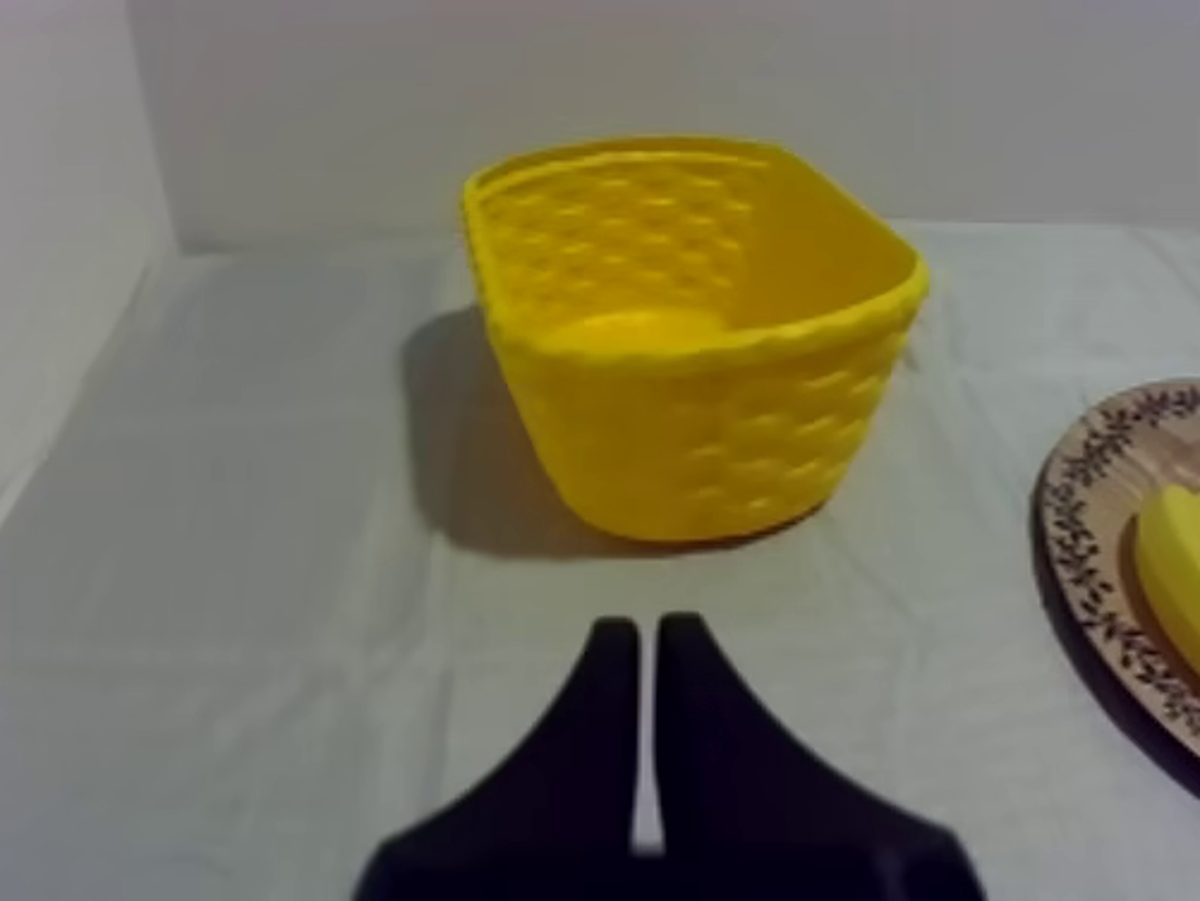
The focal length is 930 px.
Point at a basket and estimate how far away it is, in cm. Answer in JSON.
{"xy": [702, 293], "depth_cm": 56.4}
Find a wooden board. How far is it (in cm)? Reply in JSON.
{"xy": [1189, 432], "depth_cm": 45.7}
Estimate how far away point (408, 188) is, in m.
0.67
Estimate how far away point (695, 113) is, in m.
0.65
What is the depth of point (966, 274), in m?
0.62
